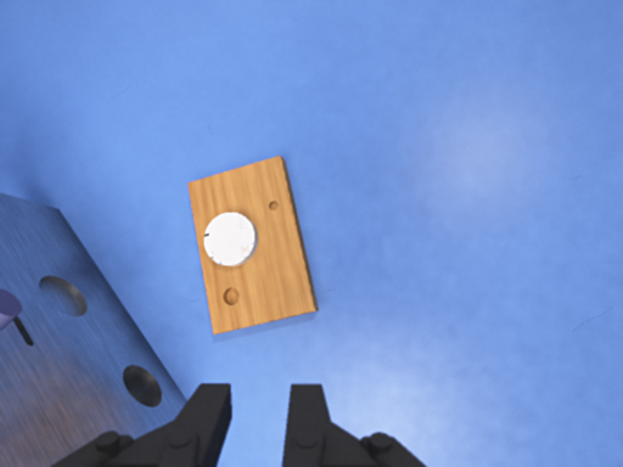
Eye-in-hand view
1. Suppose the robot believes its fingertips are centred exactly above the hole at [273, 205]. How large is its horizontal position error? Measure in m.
0.100
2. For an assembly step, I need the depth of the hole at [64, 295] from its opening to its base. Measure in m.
0.005
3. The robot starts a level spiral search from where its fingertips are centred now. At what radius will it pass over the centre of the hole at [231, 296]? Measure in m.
0.077
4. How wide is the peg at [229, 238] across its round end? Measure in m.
0.035
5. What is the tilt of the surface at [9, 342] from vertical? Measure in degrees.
0
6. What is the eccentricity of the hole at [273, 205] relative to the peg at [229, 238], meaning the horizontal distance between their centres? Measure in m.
0.036
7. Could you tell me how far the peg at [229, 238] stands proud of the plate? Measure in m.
0.008
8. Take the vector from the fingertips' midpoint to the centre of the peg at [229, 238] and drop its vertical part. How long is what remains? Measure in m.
0.098
